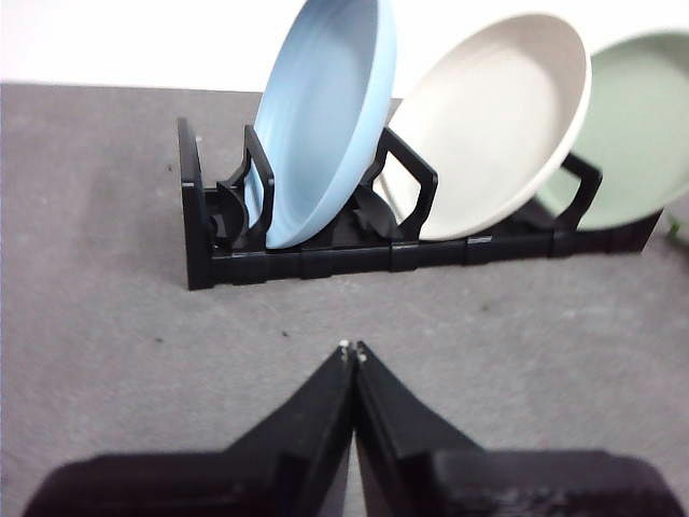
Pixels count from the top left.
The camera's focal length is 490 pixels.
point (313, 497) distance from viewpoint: 8 cm
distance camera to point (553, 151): 32 cm
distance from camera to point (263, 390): 27 cm
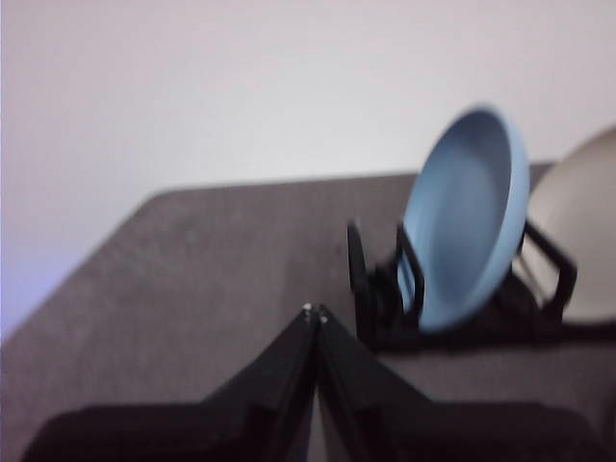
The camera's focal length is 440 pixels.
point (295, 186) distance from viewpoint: 77 cm
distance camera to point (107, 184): 80 cm
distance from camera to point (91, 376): 39 cm
